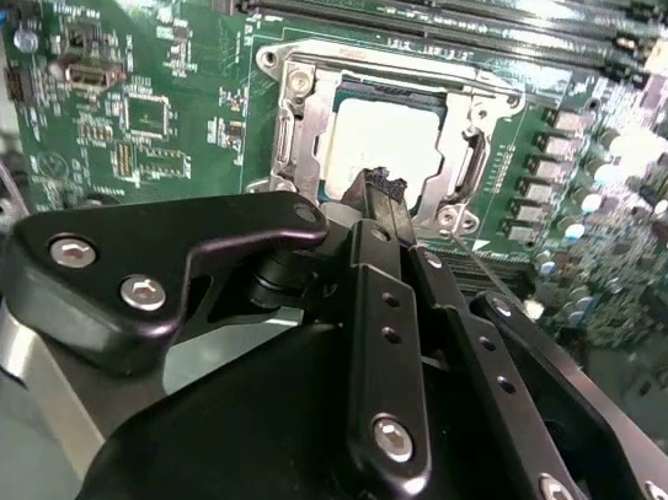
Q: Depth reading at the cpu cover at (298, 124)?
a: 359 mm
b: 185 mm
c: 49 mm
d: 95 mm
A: b: 185 mm
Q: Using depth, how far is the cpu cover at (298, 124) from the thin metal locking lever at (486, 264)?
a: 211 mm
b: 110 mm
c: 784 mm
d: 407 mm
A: b: 110 mm
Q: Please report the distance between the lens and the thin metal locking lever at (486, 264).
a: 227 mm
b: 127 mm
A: a: 227 mm
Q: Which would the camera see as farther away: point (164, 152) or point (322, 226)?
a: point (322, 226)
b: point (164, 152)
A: b: point (164, 152)
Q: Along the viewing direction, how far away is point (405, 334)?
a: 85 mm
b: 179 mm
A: a: 85 mm
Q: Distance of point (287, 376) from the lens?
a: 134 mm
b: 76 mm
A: b: 76 mm
